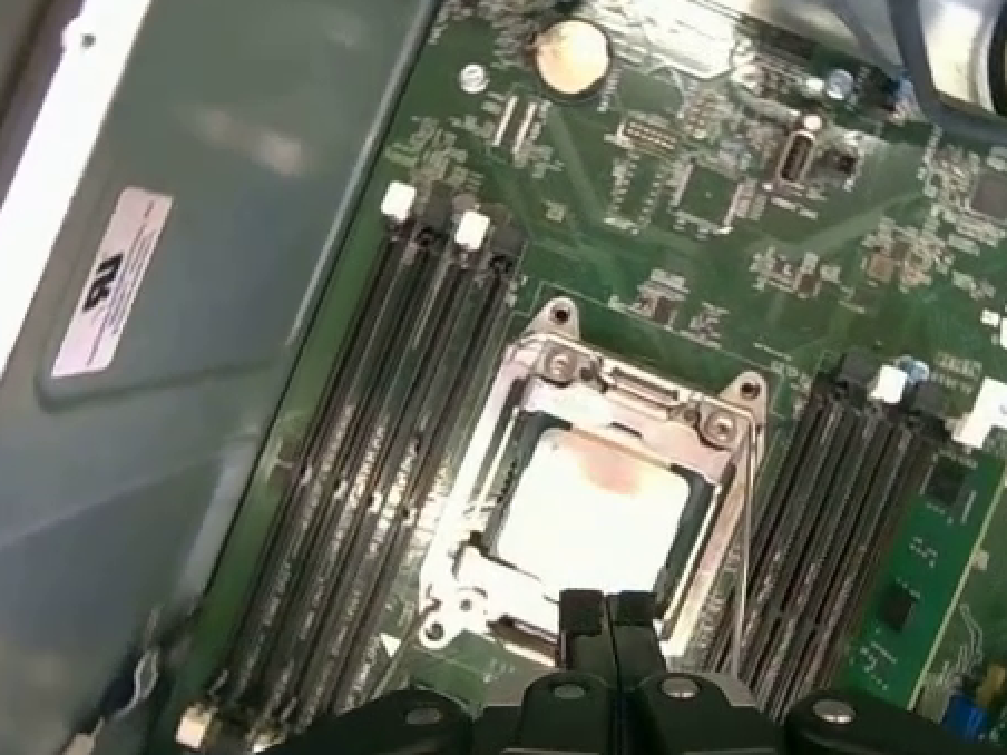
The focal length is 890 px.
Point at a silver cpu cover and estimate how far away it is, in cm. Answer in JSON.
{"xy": [607, 471], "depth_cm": 23.5}
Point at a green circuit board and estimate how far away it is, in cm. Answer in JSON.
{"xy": [972, 263], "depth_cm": 24.3}
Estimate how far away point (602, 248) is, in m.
0.244
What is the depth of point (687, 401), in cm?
23.8
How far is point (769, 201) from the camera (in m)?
0.244
